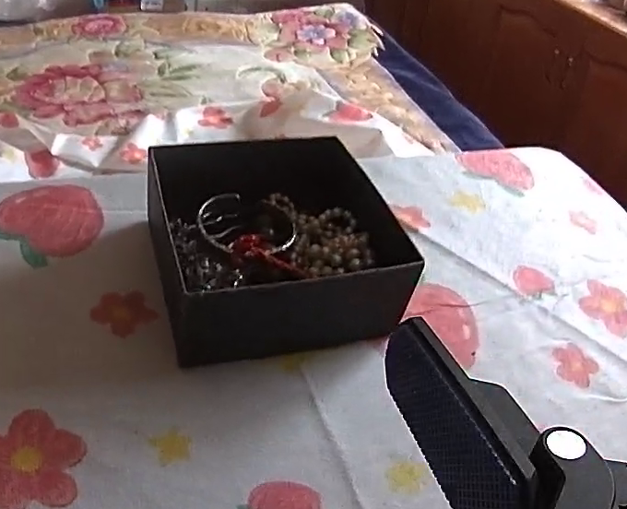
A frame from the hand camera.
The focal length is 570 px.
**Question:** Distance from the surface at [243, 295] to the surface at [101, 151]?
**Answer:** 70.6 cm.

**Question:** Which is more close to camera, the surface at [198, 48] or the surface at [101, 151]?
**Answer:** The surface at [101, 151].

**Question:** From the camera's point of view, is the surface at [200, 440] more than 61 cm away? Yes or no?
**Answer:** No.

